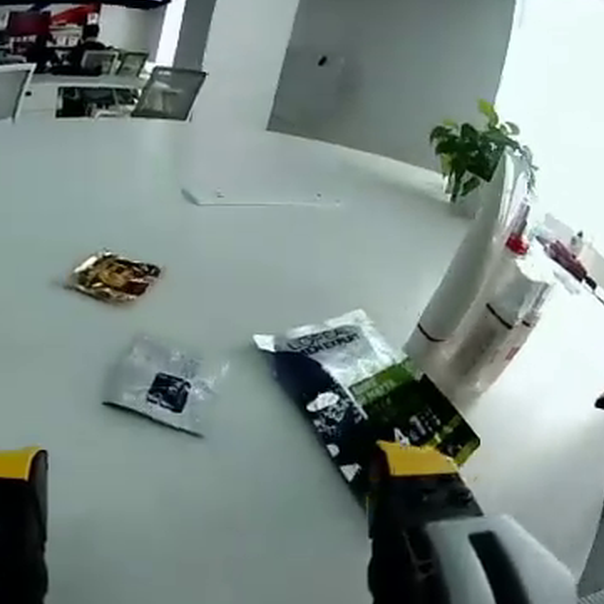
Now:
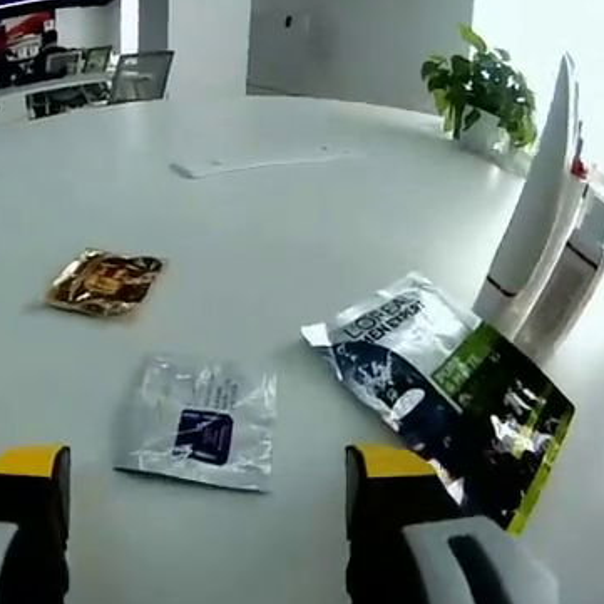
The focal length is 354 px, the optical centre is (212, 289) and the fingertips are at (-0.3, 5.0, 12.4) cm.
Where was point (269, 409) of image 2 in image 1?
[219, 387]
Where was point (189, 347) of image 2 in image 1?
[170, 333]
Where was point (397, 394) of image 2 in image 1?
[316, 395]
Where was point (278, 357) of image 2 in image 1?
[234, 352]
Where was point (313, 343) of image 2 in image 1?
[260, 347]
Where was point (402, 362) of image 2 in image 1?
[327, 374]
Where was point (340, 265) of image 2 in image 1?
[303, 296]
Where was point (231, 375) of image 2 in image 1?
[195, 357]
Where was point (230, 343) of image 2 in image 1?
[200, 336]
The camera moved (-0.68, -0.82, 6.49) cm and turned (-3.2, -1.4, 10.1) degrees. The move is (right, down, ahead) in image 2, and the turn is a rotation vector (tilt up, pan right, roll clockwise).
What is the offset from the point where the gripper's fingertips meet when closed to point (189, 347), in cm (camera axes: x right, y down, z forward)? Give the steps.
Match in image 1: (170, 333)
Lens distortion: small
With the camera's turn undone = (170, 333) rotated by (3.2, 1.4, -10.1) degrees = (185, 319)
Parallax in y = 319 - 347 = -28 px
Pixels from centre = 319 - 289 = 30 px
Depth = (focal length · move down - pixels from centre · move ahead) / parallax = (354 · (-0.82) - 30 · 6.49) / (-28) = (-290.28 - 194.7) / (-28) = -484.98 / (-28) = 17.3 cm
Right of the camera = (x - centre x) · depth / focal length = (189 - 212) · 17.3 / 354 = -1.1 cm
Down from the camera = (y - centre y) · depth / focal length = (347 - 289) · 17.3 / 354 = 2.8 cm
From the fingertips = (right, down, depth) - fingertips = (-1.1, 2.8, 17.3) - (-0.3, 5.0, 12.4) = (-0.8, -2.2, 4.9) cm
Between the fingers? no
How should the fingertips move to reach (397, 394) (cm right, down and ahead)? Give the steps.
Match in image 1: (316, 395)
Lens distortion: too large to triangulate
Depth ≈ 14.8 cm
Right of the camera ≈ 8.9 cm
Down from the camera ≈ 5.0 cm
From the fingertips = (right, down, depth) - fingertips = (8.9, 5.0, 14.8) - (-0.3, 5.0, 12.4) = (9.2, 0.0, 2.4) cm
Between the fingers? no
